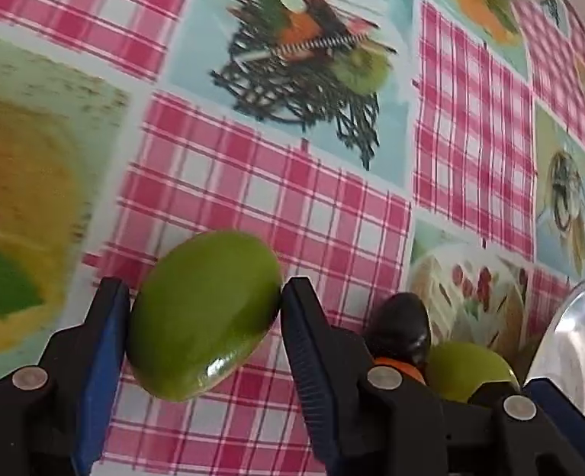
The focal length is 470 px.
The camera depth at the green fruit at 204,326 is 111 mm.
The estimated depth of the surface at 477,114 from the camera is 255 mm.
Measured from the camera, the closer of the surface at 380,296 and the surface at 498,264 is the surface at 380,296.
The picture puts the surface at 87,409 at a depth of 74 mm.
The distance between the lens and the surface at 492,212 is 252 mm.
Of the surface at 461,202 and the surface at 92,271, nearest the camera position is the surface at 92,271.
